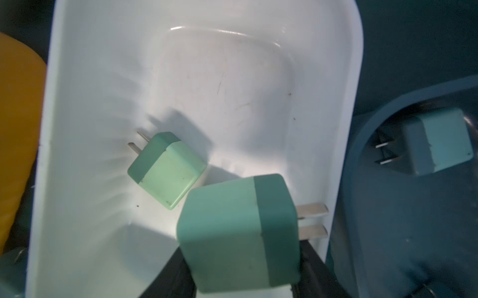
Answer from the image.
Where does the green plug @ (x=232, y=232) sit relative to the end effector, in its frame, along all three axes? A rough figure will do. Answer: 7 millimeters left / 29 millimeters up / 18 millimeters back
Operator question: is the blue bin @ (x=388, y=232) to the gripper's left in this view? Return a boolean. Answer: false
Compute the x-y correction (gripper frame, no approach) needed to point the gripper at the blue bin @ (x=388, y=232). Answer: 133 millimeters right / 51 millimeters down
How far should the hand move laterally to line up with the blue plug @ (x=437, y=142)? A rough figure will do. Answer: 141 millimeters right
